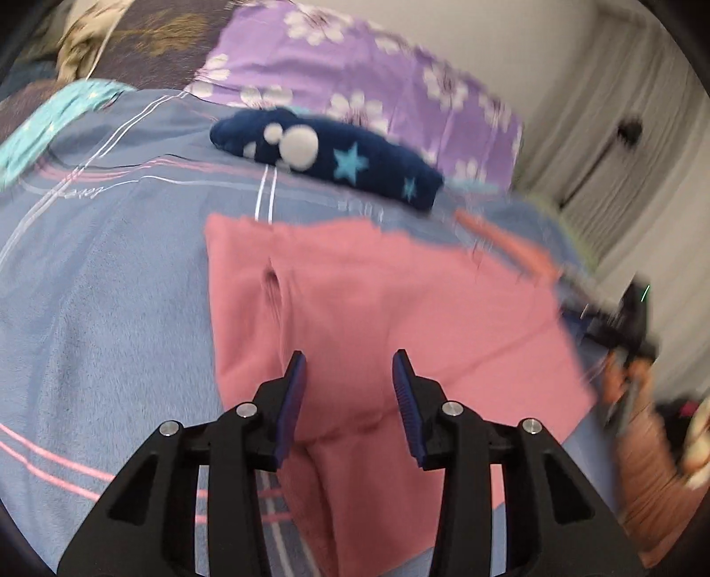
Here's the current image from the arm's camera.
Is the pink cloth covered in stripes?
No, it's plain pink.
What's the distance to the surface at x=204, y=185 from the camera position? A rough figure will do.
0.25 metres
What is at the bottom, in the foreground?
A black gripper's two jaws.
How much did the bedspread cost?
I can't tell its price from a photo.
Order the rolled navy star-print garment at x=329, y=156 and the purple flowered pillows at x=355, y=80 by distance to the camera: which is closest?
The rolled navy star-print garment
